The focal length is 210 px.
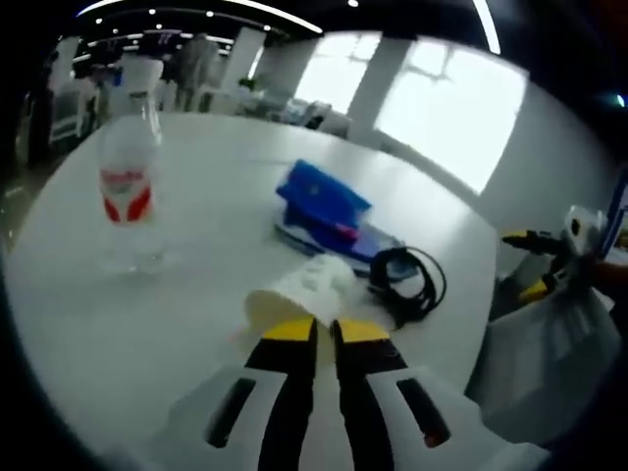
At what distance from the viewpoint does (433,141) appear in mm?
2157

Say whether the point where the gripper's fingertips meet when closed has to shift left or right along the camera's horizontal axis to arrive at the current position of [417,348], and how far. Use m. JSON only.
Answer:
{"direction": "right", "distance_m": 0.110}

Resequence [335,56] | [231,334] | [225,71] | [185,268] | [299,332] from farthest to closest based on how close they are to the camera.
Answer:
[225,71]
[335,56]
[185,268]
[231,334]
[299,332]

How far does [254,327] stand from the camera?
136mm

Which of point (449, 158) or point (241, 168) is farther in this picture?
point (449, 158)

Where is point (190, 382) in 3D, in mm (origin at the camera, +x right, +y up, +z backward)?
(-92, -105, -95)

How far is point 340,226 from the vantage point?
0.282m

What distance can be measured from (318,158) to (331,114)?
2058mm

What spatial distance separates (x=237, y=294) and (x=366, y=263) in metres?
0.179

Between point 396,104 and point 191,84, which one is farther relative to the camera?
point 396,104

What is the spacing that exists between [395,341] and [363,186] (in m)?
0.460

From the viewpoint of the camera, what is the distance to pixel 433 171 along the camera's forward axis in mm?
2217

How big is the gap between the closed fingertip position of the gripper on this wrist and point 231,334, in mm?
80

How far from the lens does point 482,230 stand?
95.3 centimetres

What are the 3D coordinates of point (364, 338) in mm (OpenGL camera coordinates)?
(21, -53, -93)

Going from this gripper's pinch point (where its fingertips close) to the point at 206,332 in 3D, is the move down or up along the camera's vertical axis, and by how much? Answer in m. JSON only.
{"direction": "down", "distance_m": 0.029}

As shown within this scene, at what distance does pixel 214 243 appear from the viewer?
210 mm

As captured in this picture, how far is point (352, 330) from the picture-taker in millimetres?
100

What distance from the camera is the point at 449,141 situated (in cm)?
199.2

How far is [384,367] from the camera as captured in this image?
0.069 metres

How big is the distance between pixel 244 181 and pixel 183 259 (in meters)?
0.214

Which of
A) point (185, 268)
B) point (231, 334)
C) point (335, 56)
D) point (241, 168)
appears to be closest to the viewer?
point (231, 334)

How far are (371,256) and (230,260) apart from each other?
0.612 ft

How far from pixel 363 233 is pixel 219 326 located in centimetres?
25.3

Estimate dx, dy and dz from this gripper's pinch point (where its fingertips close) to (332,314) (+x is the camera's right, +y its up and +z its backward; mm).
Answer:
(9, -3, -3)

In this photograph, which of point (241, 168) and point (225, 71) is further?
point (225, 71)

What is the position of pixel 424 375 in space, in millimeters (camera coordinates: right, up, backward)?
(39, -55, -58)
